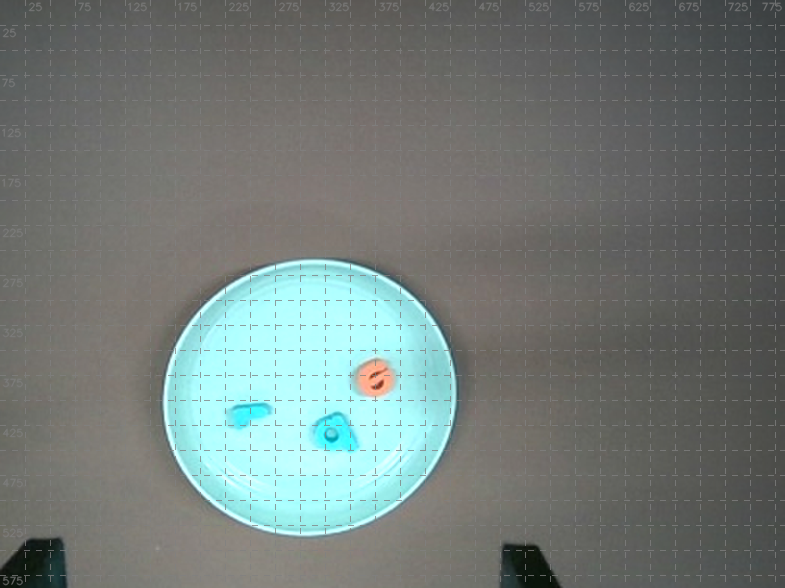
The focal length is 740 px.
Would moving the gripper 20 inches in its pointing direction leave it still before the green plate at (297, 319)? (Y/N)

N.

